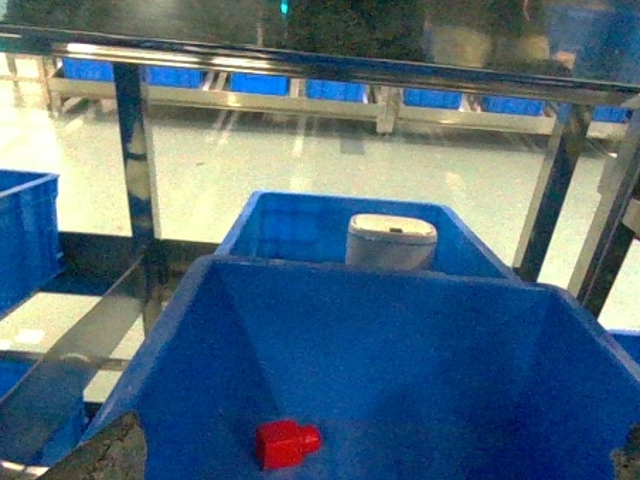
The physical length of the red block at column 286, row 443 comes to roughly 6.2 cm.
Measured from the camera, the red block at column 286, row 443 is 51.8 cm away.
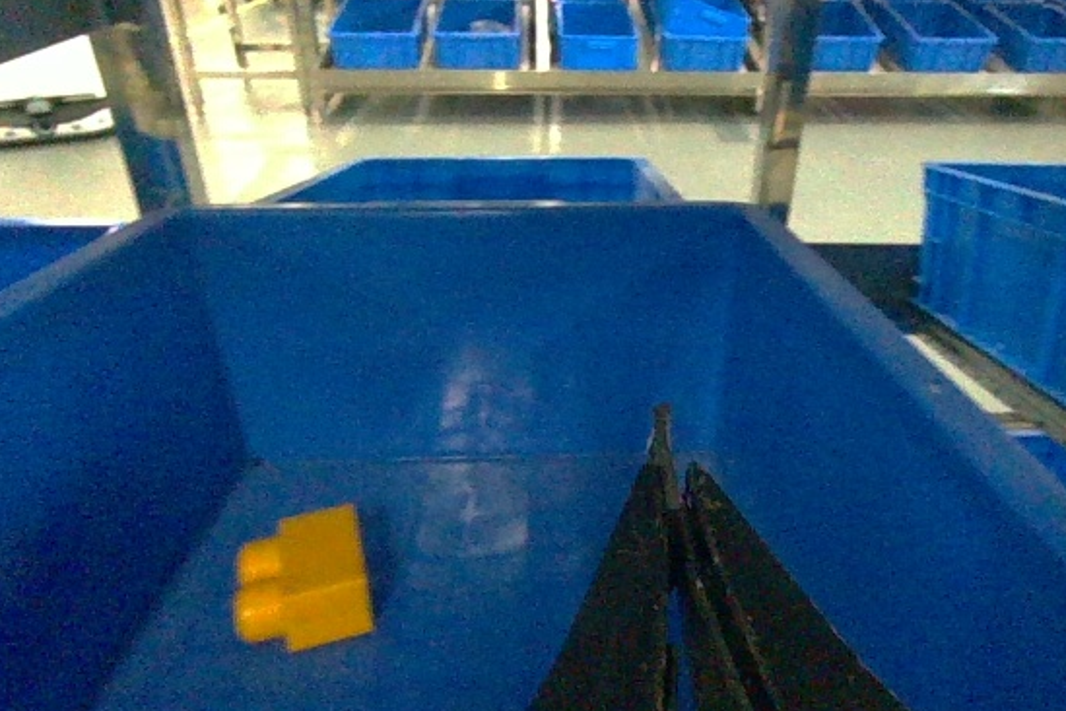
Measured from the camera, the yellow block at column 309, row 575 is 35.2 cm away.
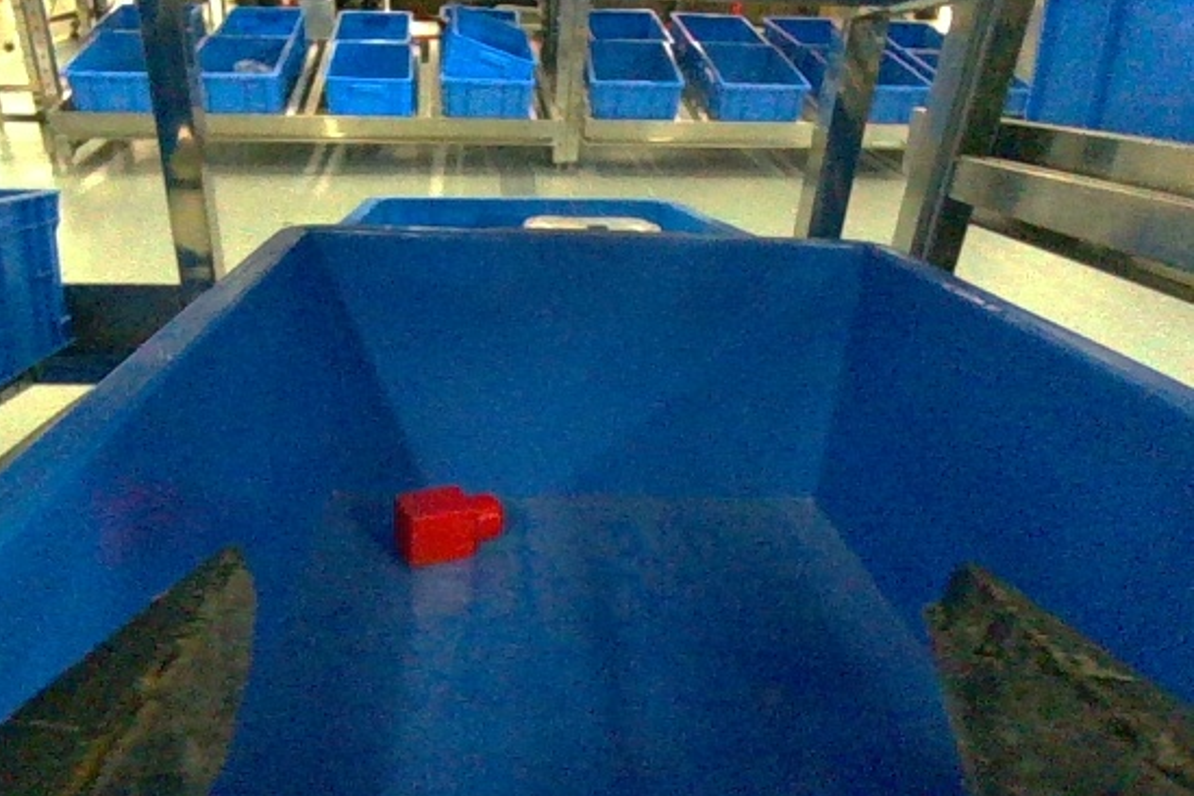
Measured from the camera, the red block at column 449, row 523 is 47.7 cm away.
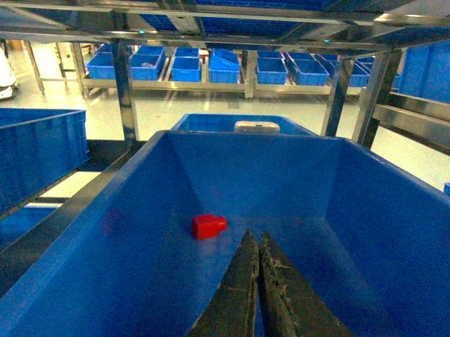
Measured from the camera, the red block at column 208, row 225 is 48.7 cm away.
